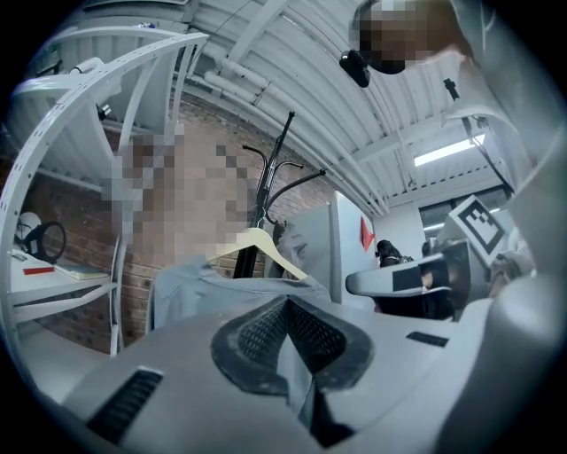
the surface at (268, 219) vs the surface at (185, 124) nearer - The surface at (268, 219).
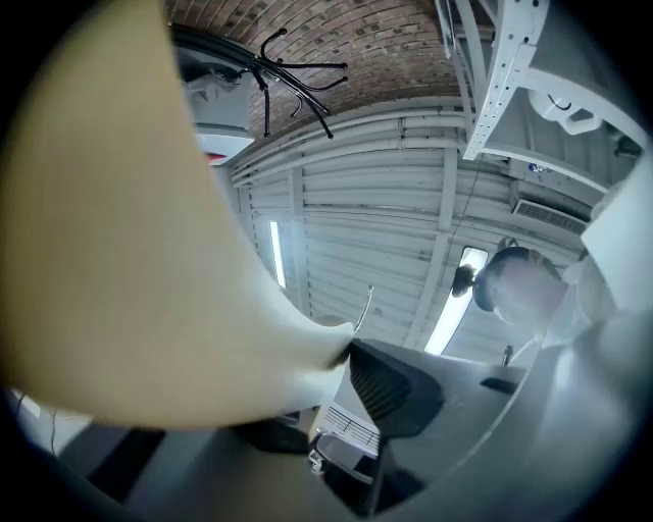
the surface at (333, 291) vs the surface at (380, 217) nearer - The surface at (380, 217).
